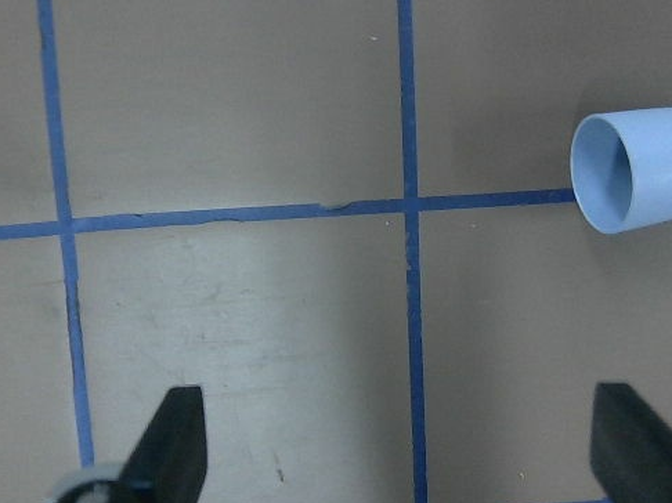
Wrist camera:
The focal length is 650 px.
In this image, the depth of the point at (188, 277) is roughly 46 cm.
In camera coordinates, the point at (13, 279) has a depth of 45 cm.
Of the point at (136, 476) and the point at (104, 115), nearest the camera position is the point at (136, 476).
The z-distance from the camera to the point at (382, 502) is 48 cm.
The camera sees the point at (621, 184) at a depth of 43 cm.
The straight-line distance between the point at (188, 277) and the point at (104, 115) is 12 cm.
